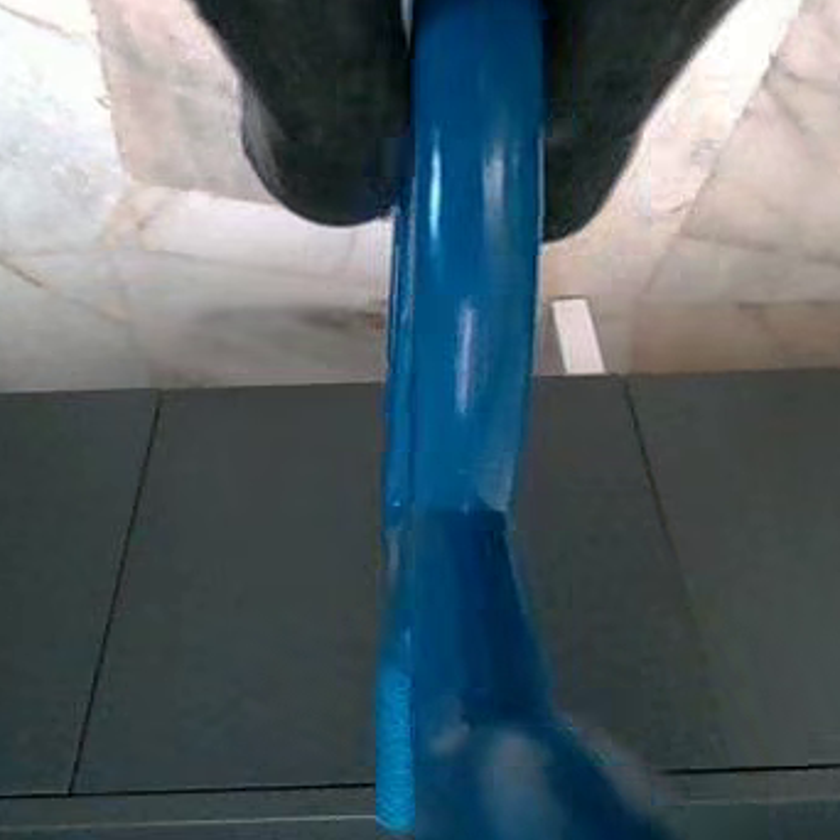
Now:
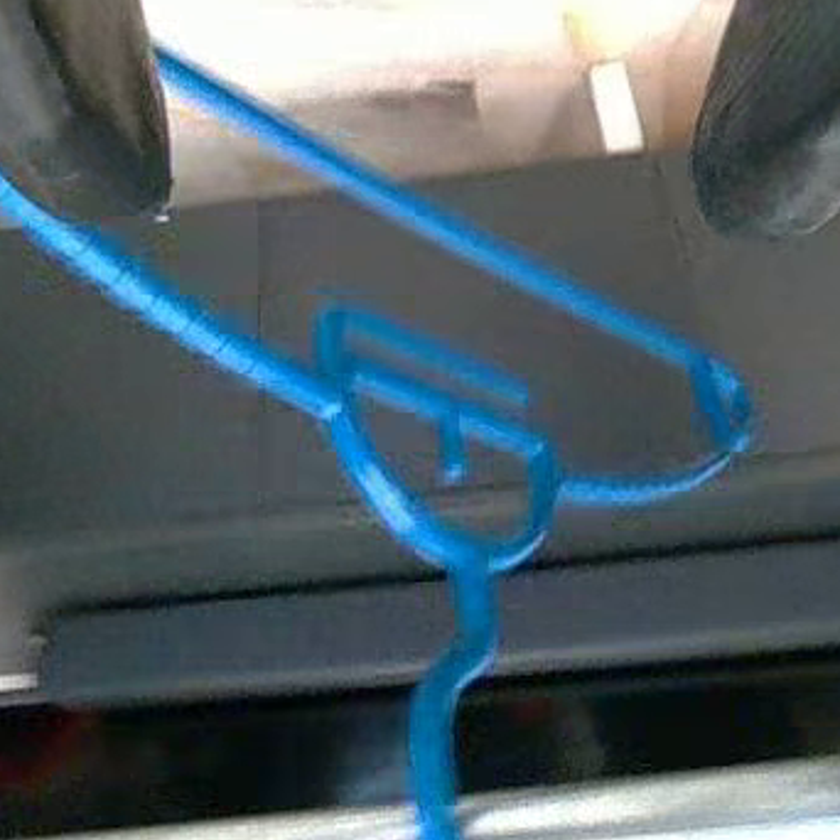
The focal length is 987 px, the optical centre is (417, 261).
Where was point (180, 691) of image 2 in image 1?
out of view
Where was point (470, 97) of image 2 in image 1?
hidden
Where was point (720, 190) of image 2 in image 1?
on the gripper
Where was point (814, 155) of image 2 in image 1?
on the gripper
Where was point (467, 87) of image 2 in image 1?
hidden
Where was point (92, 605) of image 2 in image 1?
out of view
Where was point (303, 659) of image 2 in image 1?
out of view
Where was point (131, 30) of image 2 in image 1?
on the gripper
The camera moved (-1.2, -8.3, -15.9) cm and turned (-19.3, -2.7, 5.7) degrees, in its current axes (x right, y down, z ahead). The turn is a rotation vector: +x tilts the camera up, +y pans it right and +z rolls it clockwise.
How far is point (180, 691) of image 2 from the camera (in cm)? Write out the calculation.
Match in image 1: out of view, so can't triangulate
Estimated depth ~ 84.7 cm
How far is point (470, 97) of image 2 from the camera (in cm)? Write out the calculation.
Match in image 1: hidden, so can't triangulate
Estimated depth ~ 119.3 cm
